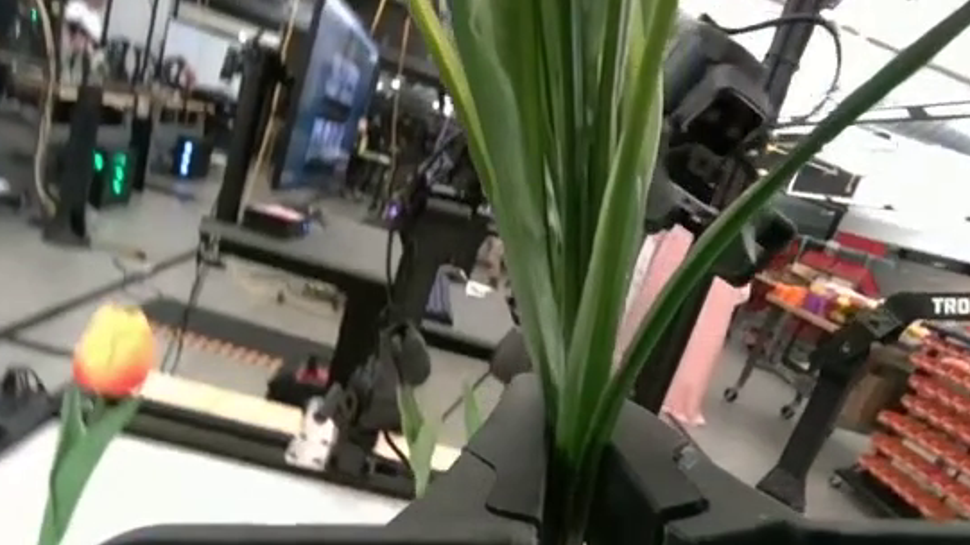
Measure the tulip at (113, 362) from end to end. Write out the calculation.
Physical size ≈ 4.8 cm
Edge pixels: (113, 305), (113, 397)
Apparent size = 397 − 305 = 92 px
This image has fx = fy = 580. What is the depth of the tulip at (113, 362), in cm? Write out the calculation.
Distance from the camera = focal length × physical size / apparent size = 580 × 4.8 / 92 = 30.3 cm
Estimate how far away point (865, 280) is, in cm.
461.7
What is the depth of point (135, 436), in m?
0.729
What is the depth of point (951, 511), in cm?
301.0
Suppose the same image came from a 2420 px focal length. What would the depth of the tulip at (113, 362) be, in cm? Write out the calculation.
Distance from the camera = focal length × physical size / apparent size = 2420 × 4.8 / 92 = 126.3 cm
